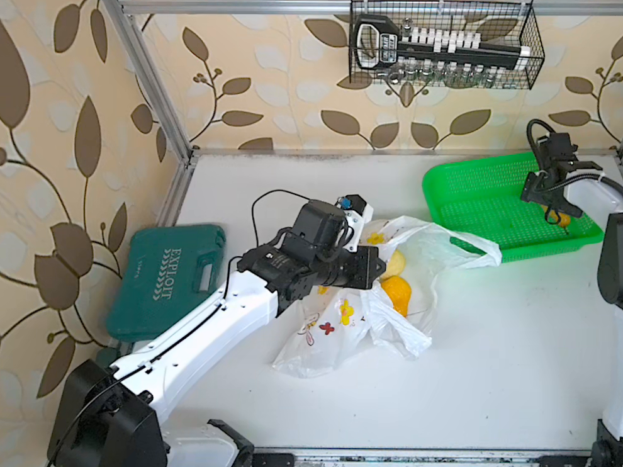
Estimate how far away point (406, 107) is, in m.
1.168
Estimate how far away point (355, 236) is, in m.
0.730
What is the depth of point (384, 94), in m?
1.133
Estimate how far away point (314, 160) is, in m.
1.229
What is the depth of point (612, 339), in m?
0.663
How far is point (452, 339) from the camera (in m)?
0.921
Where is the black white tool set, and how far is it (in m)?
(381, 42), 0.856 m
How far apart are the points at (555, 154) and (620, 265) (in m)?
0.324
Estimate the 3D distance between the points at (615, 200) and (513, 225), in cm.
39.9
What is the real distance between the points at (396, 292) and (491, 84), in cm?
45.1
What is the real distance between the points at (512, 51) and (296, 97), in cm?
53.9
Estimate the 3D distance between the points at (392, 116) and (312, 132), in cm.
21.7
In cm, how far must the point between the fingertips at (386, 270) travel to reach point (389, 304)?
7.6
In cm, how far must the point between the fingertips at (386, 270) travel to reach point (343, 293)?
8.3
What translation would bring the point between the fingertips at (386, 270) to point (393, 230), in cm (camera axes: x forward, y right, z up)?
6.4, 1.5, 6.6
